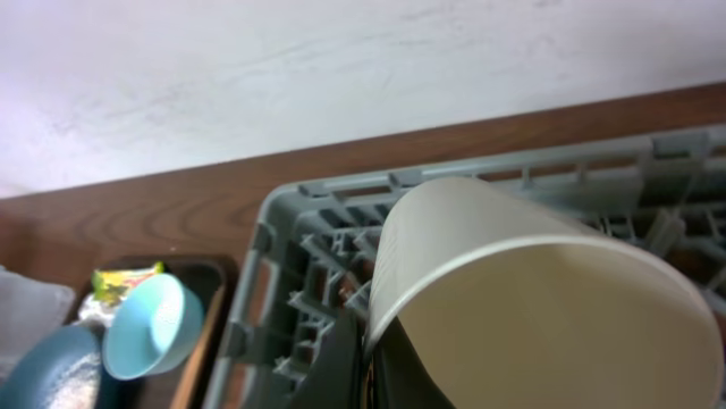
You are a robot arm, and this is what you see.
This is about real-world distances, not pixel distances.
Straight-line distance, pixel (582, 180) to pixel (318, 276): 27.1 cm.
Seen from the camera, of pixel (626, 180) and pixel (318, 276) the further one is pixel (318, 276).
Pixel (194, 365) sits 42.3 cm from the camera.
Seen from the camera, pixel (253, 376) lies at a depth of 32.4 cm.
Measured from the camera, pixel (638, 216) is 30.0 cm away.
The picture puts pixel (615, 42) at a depth of 32.6 cm.
From the look of it, pixel (582, 180) is 28.4 cm from the camera.
